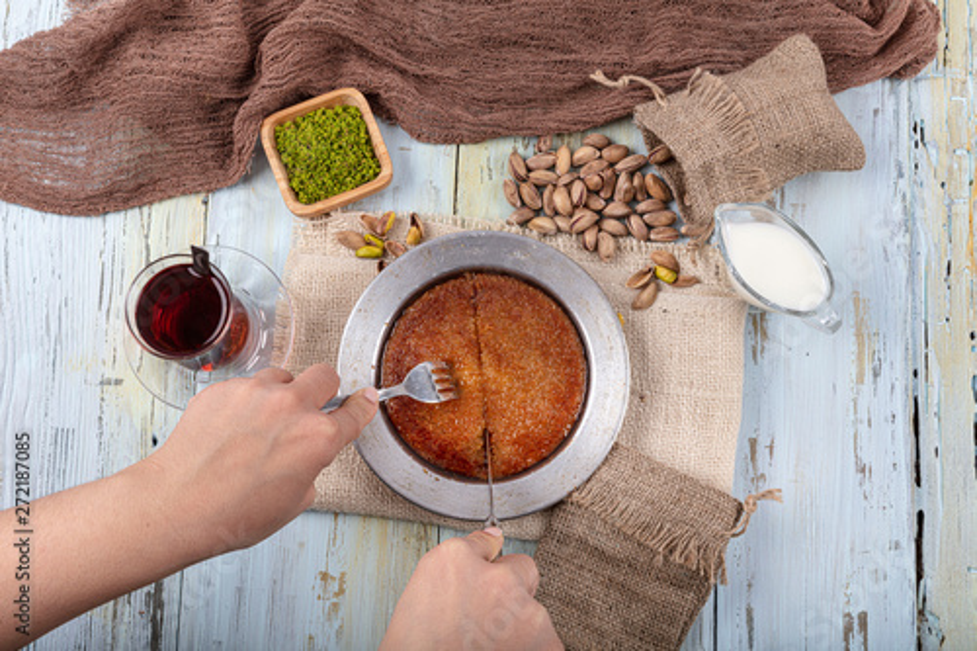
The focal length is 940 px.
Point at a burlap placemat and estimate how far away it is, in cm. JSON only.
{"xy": [655, 341], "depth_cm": 66.2}
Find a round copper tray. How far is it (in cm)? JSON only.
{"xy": [596, 384], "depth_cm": 62.4}
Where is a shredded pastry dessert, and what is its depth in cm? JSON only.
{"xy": [487, 374], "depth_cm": 61.7}
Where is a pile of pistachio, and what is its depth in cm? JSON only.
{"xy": [600, 204], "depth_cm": 67.7}
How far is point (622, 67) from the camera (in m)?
0.69
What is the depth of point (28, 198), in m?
0.70
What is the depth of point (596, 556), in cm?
64.4
